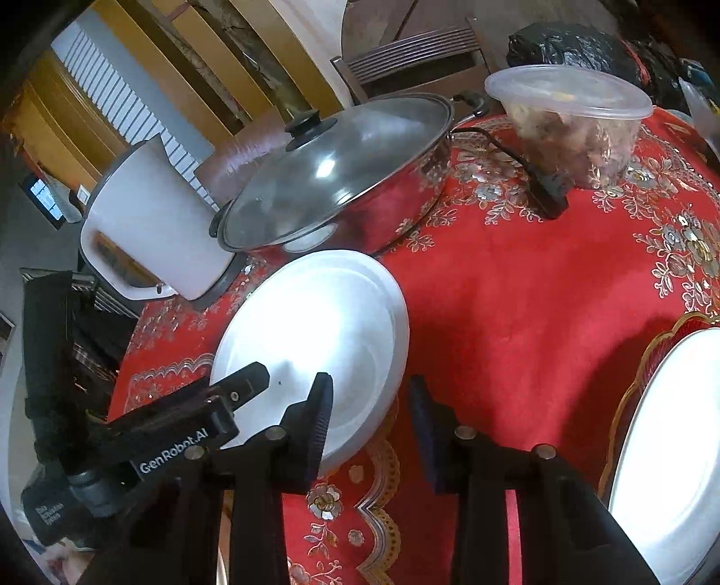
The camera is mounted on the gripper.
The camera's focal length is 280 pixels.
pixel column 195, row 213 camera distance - 29 cm
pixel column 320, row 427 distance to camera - 9 cm
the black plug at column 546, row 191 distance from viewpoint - 16 cm
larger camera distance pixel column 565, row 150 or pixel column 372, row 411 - Pixel column 565, row 150
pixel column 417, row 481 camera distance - 13 cm
